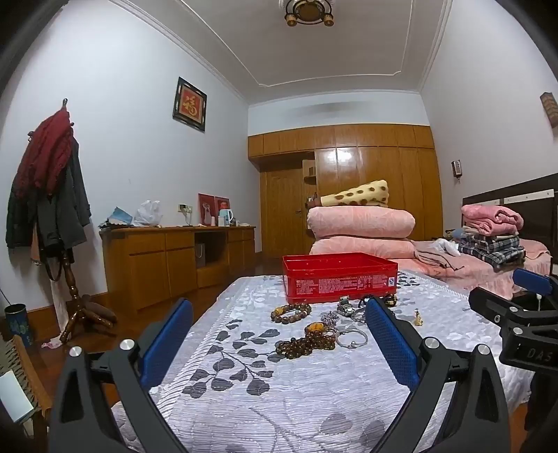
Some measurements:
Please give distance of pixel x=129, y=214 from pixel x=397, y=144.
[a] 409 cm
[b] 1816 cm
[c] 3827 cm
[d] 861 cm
[a] 409 cm
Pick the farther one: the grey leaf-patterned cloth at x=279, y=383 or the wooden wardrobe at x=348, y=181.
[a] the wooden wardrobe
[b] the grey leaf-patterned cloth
[a] the wooden wardrobe
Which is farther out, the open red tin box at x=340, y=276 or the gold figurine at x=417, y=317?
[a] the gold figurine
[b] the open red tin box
[b] the open red tin box
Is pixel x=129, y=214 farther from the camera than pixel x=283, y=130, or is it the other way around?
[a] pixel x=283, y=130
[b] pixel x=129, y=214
[a] pixel x=283, y=130
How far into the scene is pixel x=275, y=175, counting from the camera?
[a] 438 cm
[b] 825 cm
[a] 438 cm
